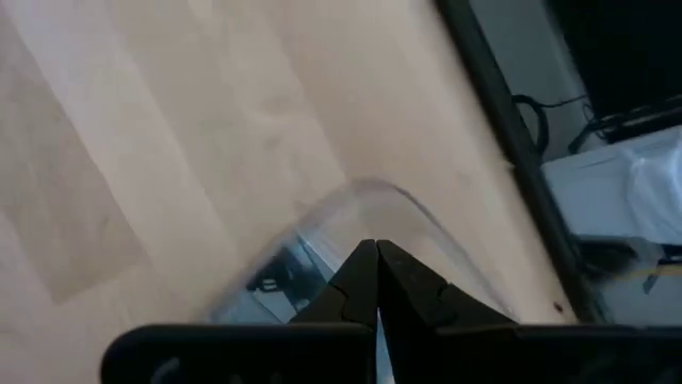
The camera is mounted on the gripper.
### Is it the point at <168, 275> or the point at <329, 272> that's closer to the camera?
The point at <168, 275>.

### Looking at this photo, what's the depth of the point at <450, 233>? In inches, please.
11.5 inches.

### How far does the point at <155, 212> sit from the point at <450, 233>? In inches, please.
8.7 inches.

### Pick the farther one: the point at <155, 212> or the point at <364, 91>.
The point at <364, 91>.

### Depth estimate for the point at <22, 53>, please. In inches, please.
7.6 inches.

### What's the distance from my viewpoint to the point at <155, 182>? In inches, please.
8.2 inches.

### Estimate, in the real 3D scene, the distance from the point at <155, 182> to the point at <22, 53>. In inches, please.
3.9 inches.

